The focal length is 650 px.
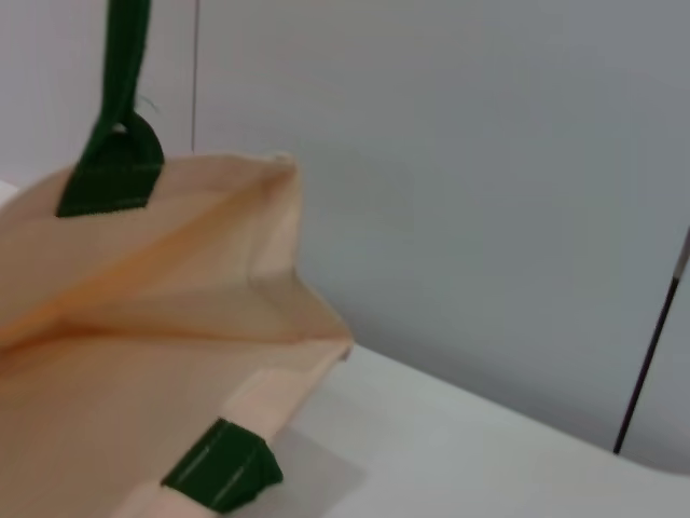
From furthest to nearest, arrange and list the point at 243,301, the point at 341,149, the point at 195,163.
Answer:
1. the point at 341,149
2. the point at 243,301
3. the point at 195,163

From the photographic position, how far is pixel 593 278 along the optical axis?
41.3 centimetres

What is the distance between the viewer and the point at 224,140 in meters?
0.55

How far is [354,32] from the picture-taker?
46.0 centimetres

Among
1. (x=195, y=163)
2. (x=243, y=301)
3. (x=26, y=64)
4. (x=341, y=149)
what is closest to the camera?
(x=195, y=163)

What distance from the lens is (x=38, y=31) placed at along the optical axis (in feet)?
2.14

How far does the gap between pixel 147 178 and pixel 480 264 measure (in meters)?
0.25

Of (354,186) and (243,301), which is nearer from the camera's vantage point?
(243,301)

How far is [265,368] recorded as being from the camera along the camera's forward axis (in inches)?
13.65

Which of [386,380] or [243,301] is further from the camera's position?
[386,380]

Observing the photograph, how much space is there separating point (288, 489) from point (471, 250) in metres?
0.20

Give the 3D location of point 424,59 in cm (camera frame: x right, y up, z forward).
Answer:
(4.8, 13.4, 43.7)

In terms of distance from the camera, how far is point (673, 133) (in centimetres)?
37.0

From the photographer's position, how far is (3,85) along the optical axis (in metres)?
0.70

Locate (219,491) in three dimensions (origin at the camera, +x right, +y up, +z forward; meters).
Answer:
(-0.058, -0.101, 0.288)

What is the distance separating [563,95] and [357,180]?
0.525 ft

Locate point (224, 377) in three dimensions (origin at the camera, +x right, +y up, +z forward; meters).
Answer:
(-0.067, -0.062, 0.346)

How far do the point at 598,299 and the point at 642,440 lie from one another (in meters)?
0.10

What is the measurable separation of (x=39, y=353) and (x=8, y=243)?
128 millimetres

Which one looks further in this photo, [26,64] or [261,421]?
[26,64]

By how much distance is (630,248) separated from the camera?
397 millimetres

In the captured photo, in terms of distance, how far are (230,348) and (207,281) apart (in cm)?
4.3

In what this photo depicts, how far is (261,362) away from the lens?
1.152 feet
